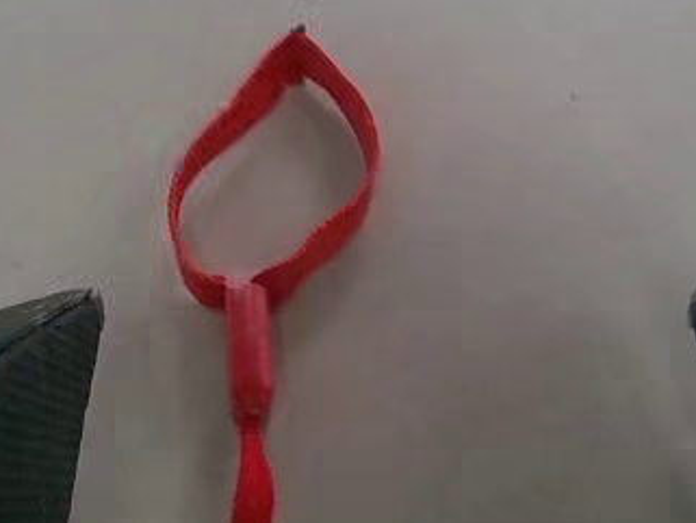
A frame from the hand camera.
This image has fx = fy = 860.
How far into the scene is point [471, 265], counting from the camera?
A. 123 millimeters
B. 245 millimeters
A
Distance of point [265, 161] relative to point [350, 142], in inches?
0.5 inches.
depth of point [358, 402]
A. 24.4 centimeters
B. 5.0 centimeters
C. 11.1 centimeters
C
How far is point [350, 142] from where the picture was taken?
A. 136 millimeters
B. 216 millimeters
A
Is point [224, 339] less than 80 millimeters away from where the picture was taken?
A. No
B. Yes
A
